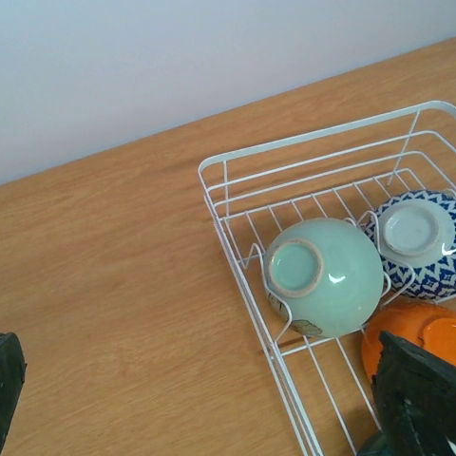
[request] Set the gripper width for the teal bowl at (323, 268): how wide is it?
[reply] about 10.6 cm
